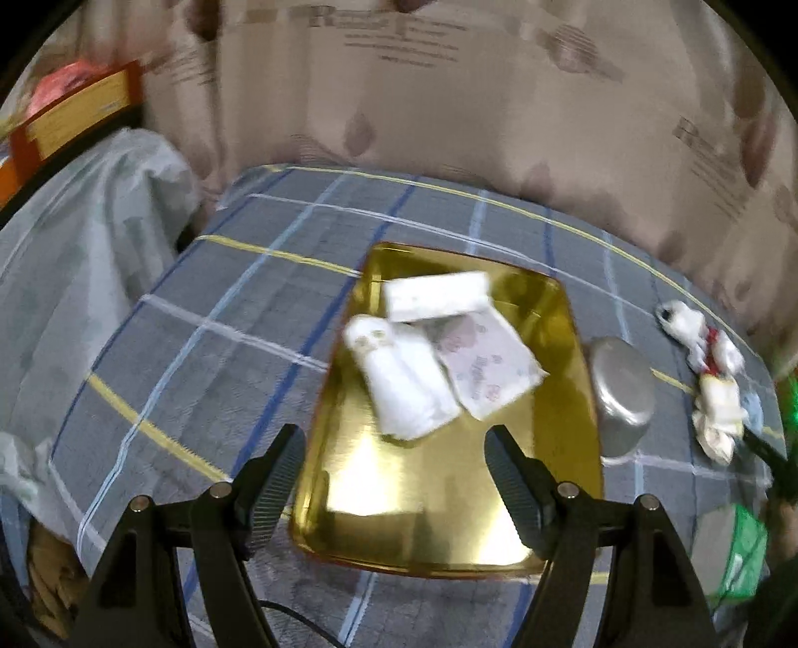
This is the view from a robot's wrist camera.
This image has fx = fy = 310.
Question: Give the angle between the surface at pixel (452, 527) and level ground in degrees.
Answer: 1

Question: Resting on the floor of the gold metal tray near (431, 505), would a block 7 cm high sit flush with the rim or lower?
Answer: no

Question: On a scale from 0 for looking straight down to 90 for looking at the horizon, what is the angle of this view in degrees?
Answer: 39

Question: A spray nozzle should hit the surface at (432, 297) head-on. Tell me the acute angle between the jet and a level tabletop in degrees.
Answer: 58

